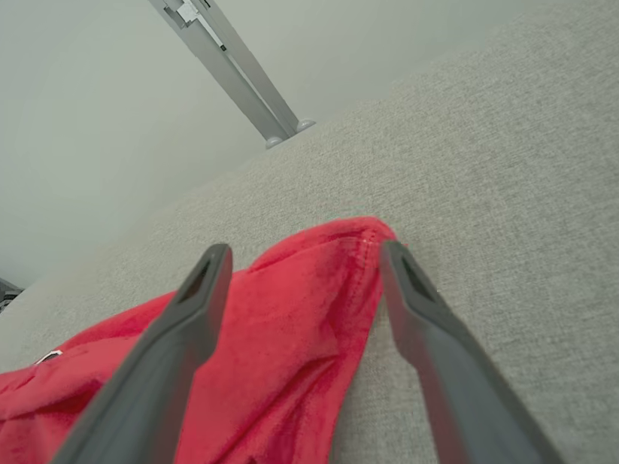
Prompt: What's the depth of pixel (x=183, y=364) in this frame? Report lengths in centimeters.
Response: Approximately 7.4 centimeters.

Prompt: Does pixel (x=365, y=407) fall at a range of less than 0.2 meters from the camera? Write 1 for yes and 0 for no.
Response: 1

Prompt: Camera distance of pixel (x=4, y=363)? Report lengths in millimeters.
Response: Approximately 393 millimeters.

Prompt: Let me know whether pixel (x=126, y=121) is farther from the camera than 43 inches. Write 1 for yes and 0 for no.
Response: 0

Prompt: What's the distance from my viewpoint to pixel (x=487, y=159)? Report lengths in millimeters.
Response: Approximately 196 millimeters.

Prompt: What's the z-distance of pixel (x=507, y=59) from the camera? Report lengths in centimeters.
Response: Approximately 24.4 centimeters.

